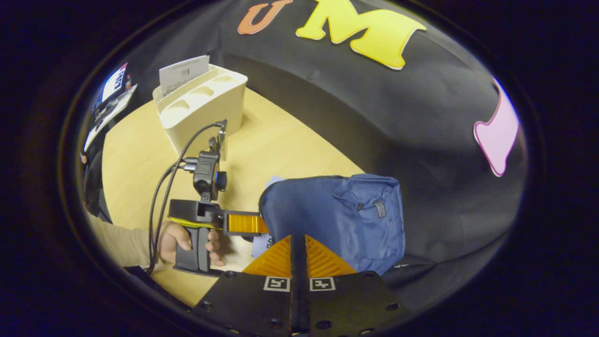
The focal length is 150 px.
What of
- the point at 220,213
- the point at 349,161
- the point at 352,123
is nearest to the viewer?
the point at 220,213

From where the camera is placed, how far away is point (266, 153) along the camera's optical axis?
0.388m

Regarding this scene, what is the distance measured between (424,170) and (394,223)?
0.165 metres

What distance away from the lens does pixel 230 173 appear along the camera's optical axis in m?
0.337

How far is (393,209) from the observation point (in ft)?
0.977

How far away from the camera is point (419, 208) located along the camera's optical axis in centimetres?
34.6

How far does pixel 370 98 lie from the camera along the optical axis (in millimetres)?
270

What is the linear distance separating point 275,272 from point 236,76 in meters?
0.420

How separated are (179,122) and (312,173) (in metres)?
0.337

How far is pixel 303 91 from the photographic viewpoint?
14.86 inches

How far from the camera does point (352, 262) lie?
241mm

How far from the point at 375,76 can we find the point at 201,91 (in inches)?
15.92

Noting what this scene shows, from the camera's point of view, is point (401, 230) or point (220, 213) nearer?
point (220, 213)

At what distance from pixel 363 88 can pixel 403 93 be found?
0.315 ft

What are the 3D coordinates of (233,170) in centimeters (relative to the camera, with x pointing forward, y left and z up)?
(34.2, 14.9, 3.4)

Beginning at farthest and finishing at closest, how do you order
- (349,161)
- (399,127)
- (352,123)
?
(349,161) → (352,123) → (399,127)

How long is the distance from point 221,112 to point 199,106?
64mm

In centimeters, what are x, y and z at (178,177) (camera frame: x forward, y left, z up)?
(30.0, 29.1, 1.7)

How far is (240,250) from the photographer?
27.2 cm

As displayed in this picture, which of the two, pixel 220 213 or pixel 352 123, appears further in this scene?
pixel 352 123

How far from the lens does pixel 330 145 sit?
0.463 metres

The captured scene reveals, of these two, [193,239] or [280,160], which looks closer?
[193,239]

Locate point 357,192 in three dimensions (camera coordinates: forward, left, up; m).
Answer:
(0.303, -0.128, -0.021)
